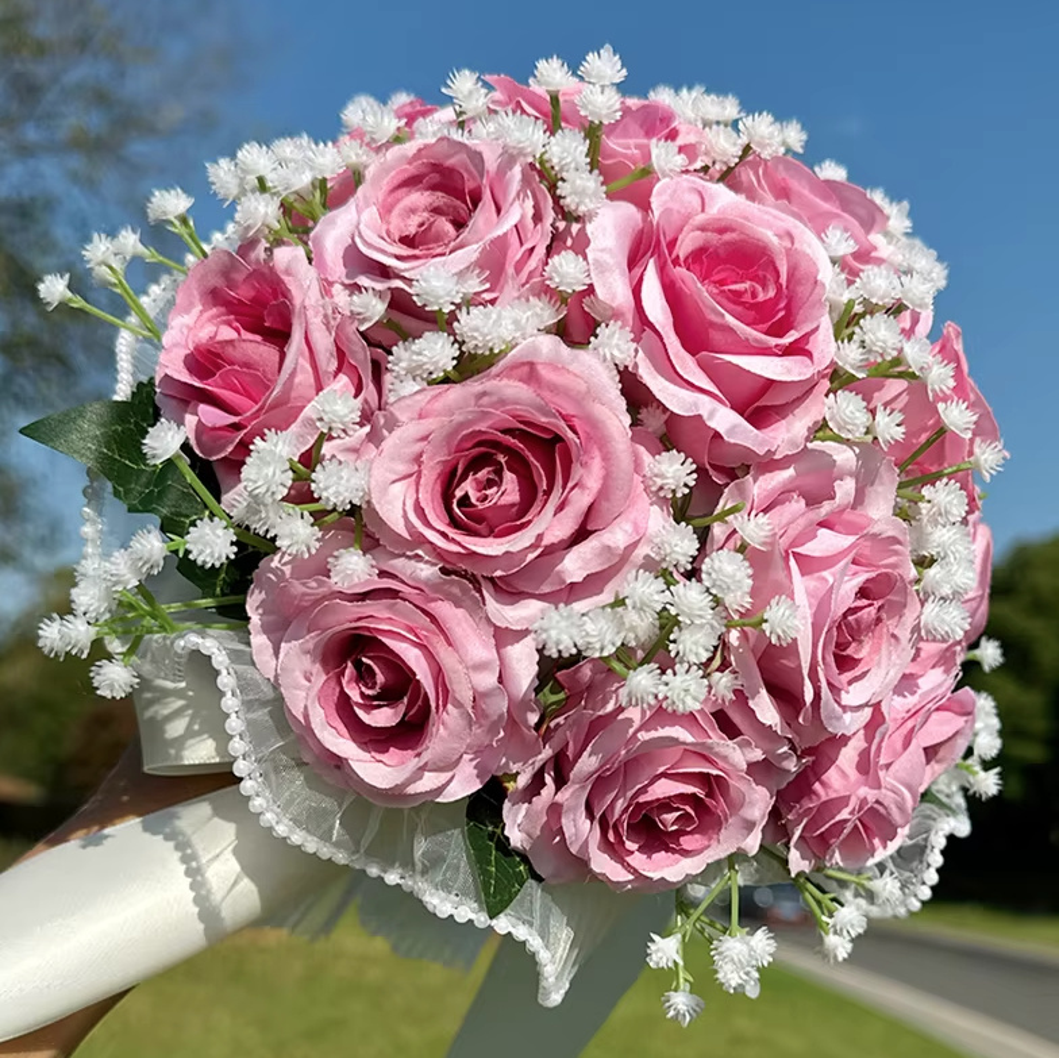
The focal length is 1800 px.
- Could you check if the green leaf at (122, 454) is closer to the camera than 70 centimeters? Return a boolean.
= True
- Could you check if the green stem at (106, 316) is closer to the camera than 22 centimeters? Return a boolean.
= False
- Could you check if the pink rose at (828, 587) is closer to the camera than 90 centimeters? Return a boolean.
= True
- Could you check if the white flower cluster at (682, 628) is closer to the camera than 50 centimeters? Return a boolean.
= True
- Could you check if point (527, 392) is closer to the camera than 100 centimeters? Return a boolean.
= True
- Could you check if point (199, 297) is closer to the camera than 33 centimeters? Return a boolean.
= False
